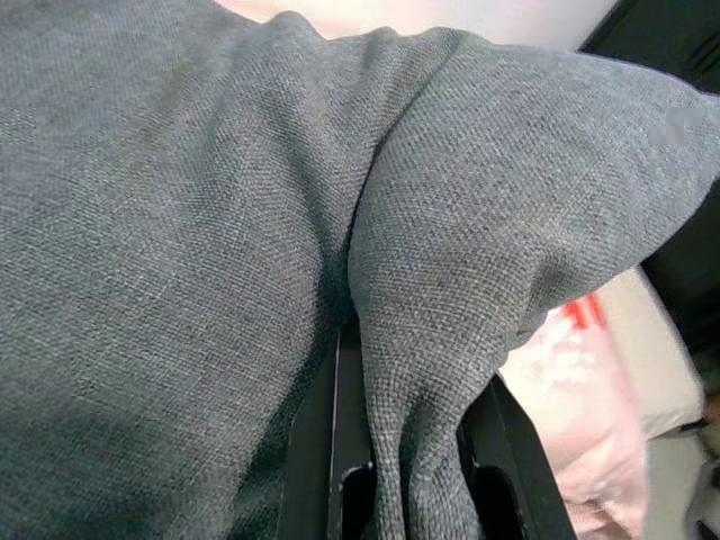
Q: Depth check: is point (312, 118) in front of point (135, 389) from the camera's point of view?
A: No.
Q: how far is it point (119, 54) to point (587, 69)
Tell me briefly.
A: From point (119, 54) to point (587, 69) it is 11.6 cm.
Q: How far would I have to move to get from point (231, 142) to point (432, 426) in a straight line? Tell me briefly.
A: Point (231, 142) and point (432, 426) are 7.2 cm apart.
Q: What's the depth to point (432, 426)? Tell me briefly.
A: Point (432, 426) is at a depth of 6.7 cm.
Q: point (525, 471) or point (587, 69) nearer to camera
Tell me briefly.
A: Of point (525, 471) and point (587, 69), the one in front from the camera's view is point (525, 471).
